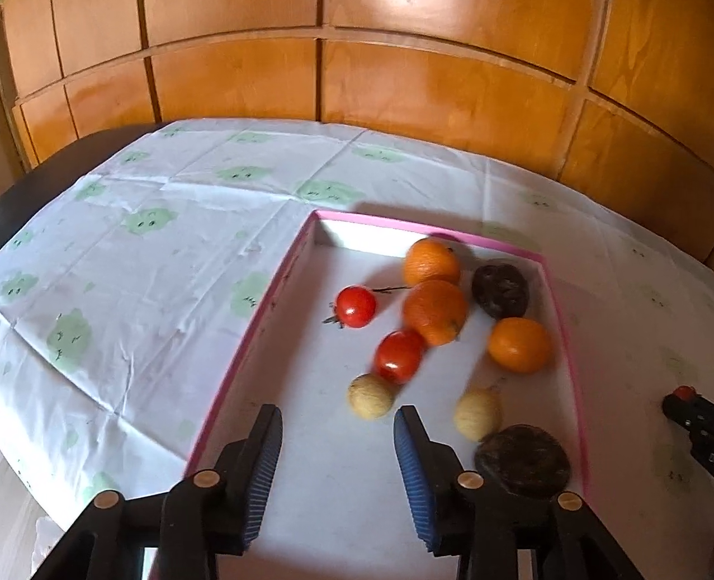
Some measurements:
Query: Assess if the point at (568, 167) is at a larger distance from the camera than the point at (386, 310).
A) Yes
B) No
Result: A
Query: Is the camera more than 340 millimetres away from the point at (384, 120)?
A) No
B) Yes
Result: B
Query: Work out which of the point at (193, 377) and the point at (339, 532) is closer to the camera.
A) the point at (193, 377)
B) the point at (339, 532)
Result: B
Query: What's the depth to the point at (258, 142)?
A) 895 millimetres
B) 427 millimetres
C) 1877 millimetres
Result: B
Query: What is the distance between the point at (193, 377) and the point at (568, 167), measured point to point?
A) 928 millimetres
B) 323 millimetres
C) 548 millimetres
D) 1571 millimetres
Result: C
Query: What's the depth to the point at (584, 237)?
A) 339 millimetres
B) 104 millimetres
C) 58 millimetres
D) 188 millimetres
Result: A
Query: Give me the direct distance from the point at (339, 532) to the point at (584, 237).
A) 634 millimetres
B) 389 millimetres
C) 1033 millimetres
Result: B
